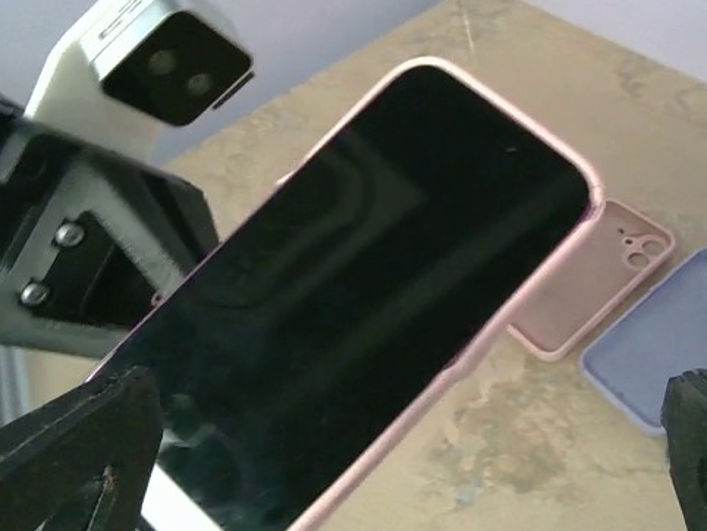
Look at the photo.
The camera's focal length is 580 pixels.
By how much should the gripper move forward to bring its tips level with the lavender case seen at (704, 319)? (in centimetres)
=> roughly 26.8 cm
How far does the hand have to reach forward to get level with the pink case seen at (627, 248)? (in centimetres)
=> roughly 34.0 cm
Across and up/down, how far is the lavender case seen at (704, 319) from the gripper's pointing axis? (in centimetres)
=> right 21.3 cm, then down 18.7 cm
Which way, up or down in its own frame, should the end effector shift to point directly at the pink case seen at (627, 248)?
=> down
